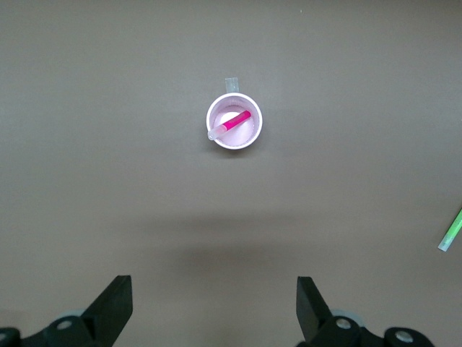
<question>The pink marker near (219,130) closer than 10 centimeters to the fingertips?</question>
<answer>nope</answer>
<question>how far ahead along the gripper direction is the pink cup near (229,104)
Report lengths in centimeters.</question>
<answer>Close to 34.5 centimeters.</answer>
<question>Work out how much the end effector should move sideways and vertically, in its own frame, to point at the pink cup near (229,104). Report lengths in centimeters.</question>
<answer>You'd move 0.4 centimeters right and 16.0 centimeters up.</answer>
